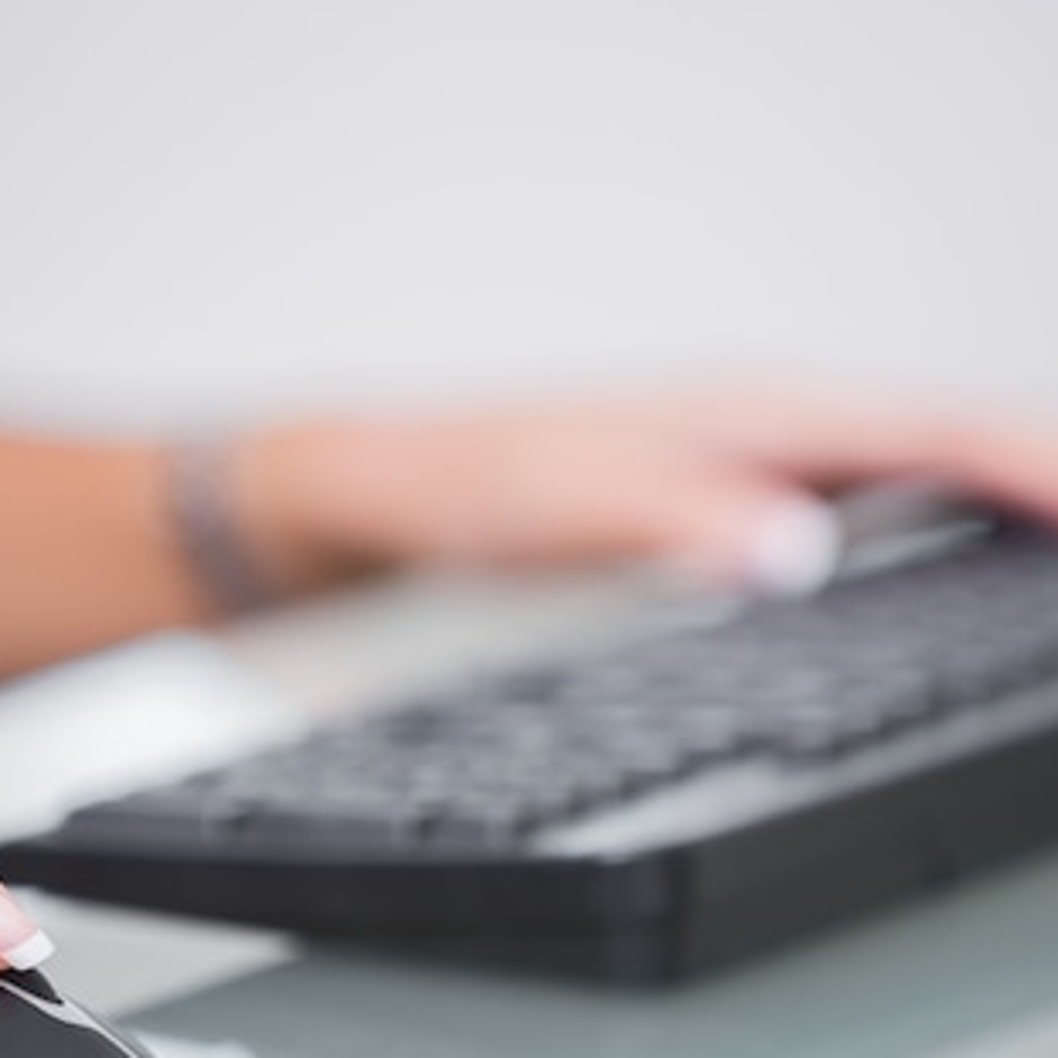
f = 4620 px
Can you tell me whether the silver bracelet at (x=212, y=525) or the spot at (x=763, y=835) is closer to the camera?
spot at (x=763, y=835)

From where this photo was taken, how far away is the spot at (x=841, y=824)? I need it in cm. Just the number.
61.4

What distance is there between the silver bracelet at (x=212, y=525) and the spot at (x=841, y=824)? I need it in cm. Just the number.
40.5

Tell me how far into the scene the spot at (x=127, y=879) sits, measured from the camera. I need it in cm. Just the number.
61.5

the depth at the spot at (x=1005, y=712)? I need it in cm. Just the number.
65.4

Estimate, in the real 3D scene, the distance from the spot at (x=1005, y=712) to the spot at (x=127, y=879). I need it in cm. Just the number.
12.9

